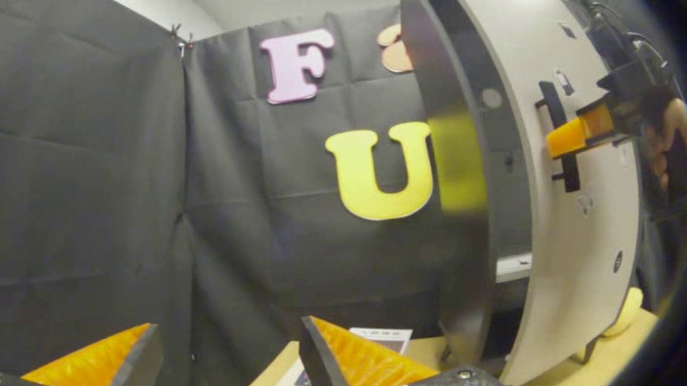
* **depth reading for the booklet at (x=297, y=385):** 563 mm.
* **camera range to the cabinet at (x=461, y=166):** 574 mm.
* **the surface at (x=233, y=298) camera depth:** 988 mm.
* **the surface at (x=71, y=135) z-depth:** 553 mm.
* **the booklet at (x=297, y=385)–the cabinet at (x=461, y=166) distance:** 602 mm.
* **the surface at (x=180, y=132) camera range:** 1037 mm.
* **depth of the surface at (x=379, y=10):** 1125 mm.
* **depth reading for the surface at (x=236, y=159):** 1051 mm.
